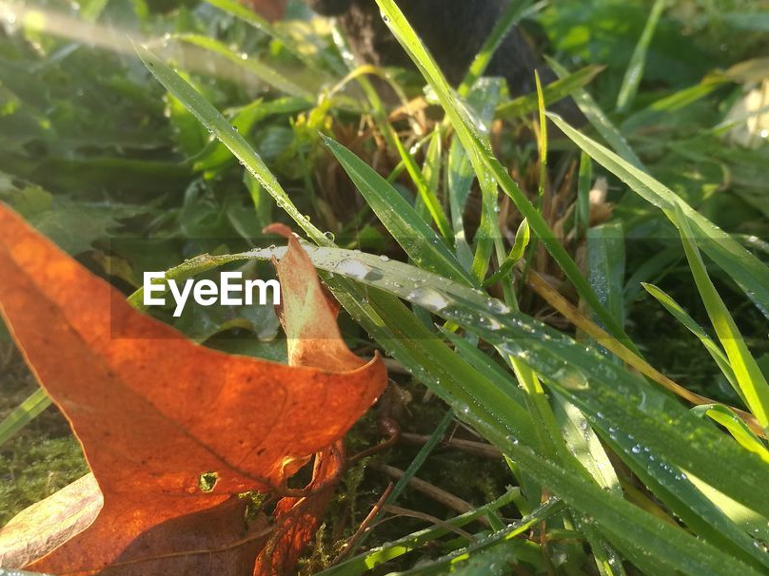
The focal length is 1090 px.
The fallen leaf fragment @ (150,435) and the green grass blade @ (485,157): which of them is farther from the lens? Reply in plain English. Answer: That's the green grass blade.
How far from the camera would you say the brown twig @ (430,490) is? Reply in plain English. Answer: Roughly 20.9 centimeters from the viewpoint.
